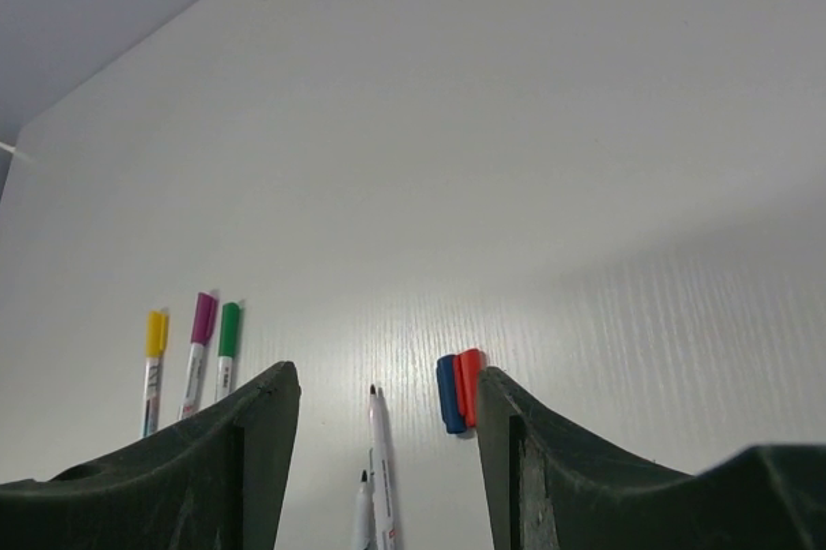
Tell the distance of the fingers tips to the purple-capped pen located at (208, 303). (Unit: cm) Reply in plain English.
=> My estimate: 31.1 cm.
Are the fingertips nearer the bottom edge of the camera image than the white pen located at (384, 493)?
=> No.
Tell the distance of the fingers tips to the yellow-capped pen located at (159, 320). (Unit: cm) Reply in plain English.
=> My estimate: 36.3 cm.
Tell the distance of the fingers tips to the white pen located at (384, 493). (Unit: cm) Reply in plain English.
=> My estimate: 16.5 cm.
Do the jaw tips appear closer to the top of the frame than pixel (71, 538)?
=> Yes.
